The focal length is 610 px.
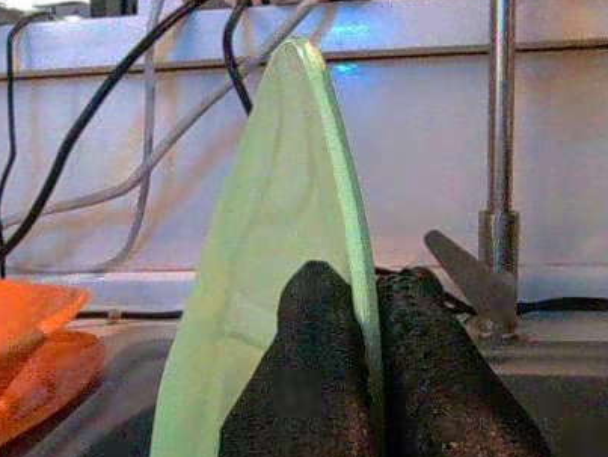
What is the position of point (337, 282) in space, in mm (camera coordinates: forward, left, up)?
(86, -5, -8)

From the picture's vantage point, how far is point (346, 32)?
0.419 meters

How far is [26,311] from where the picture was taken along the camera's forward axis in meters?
0.365

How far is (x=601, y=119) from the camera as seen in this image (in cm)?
42.1

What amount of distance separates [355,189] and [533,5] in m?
0.358

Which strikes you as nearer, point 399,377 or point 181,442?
point 399,377

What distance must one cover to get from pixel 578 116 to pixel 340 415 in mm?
419

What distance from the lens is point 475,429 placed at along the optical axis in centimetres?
6.2

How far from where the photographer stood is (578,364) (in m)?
0.367

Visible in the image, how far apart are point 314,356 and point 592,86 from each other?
41.7 centimetres

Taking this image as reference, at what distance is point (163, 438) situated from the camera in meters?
0.228

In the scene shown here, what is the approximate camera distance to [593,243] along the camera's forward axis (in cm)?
44.1

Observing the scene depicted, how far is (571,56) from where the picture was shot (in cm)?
41.4

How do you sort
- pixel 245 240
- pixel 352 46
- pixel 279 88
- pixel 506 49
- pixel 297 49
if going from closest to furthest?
pixel 297 49 < pixel 279 88 < pixel 245 240 < pixel 506 49 < pixel 352 46

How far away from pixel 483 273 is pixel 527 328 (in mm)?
76

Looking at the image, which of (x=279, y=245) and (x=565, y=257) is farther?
(x=565, y=257)

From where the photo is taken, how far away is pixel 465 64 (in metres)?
0.423

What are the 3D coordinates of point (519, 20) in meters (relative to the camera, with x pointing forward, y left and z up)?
(0.396, -0.143, 0.138)

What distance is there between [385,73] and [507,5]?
98mm

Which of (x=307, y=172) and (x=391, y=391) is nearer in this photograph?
(x=391, y=391)

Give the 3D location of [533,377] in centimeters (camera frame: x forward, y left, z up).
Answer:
(36.2, -14.0, -9.1)

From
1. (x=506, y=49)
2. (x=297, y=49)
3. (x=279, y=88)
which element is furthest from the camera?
(x=506, y=49)

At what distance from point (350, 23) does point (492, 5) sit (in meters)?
0.096
